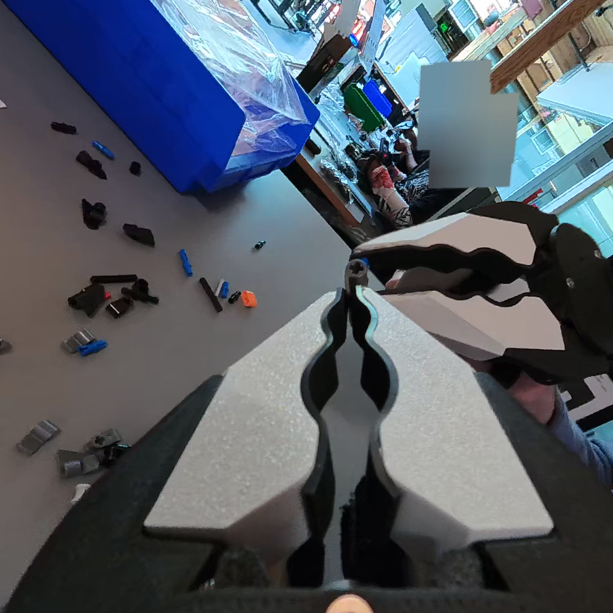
Find the depth of point x=400, y=383. Use cm. A rough figure will do. Answer in a sentence.
The camera is 9 centimetres from point x=400, y=383.
What's the depth to the small dark grey connector at x=354, y=270 in cm? A rough figure will do. Tell me briefly.
15 centimetres from the camera.
Is point x=430, y=341 set back farther from the camera than point x=110, y=431? (Y/N)
N
Is it the case that point x=79, y=229 lies farther from the camera than point x=412, y=473? (Y/N)
Y
From point x=400, y=383, how far is the small dark grey connector at x=354, y=270 in cm? A rough figure will do. Tell me briefly.
approx 7 centimetres
